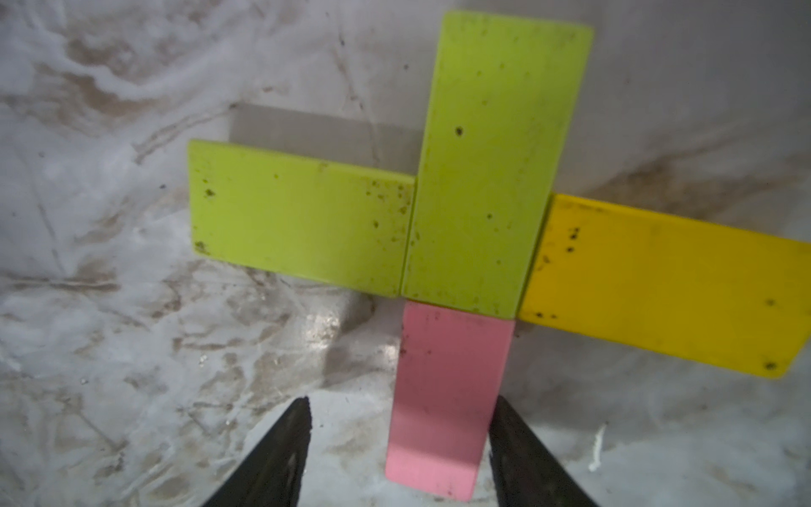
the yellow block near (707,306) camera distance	0.063 m.
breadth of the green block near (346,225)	0.029 m.
